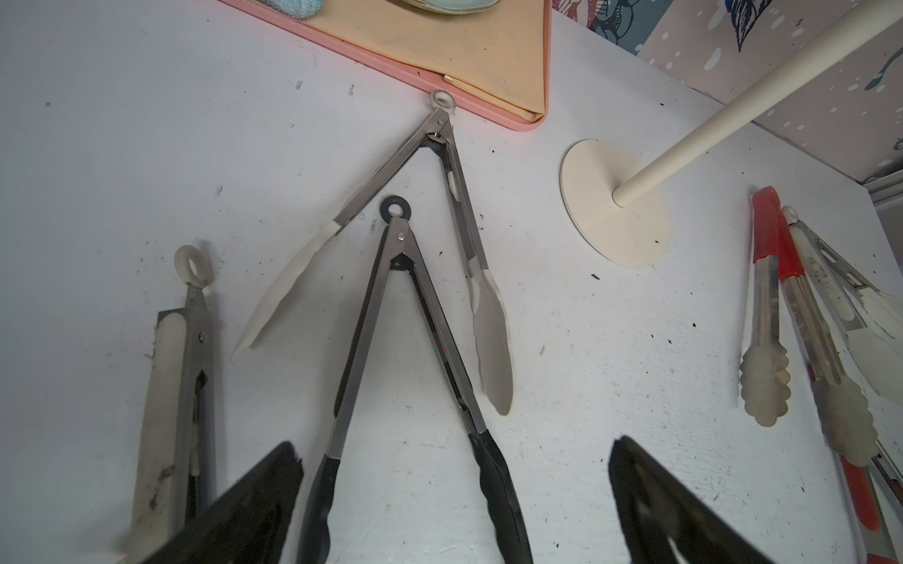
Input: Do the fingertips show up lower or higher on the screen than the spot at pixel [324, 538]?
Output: Higher
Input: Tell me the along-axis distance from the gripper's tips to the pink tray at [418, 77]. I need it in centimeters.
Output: About 26.7 cm
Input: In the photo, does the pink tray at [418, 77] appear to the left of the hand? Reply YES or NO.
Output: YES
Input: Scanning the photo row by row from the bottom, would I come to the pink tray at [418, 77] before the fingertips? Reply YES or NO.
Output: NO
